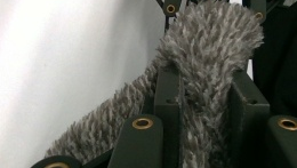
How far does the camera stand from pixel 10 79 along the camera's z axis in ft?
0.622

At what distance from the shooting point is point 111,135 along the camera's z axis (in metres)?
0.101

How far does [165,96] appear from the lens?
0.264ft

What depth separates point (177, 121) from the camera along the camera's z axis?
77 millimetres

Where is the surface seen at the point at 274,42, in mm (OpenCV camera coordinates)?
(167, -54, 306)

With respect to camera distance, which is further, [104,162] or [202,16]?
[202,16]

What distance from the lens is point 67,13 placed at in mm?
209

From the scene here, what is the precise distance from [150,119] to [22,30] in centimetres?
16.9

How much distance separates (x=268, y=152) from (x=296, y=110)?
0.766 feet

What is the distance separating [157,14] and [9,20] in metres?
0.117

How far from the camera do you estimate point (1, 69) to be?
0.628 feet

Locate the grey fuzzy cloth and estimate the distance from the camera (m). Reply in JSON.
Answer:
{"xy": [210, 45], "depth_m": 0.091}

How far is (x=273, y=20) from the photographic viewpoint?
1.068ft

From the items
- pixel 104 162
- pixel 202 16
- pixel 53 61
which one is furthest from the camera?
pixel 53 61

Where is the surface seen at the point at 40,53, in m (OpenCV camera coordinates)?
(-0.081, -0.024, 0.197)

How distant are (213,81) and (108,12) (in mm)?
150

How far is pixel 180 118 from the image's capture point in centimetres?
7.9
